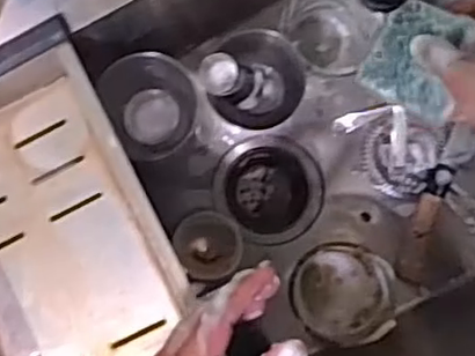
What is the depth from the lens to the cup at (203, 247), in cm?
76.3
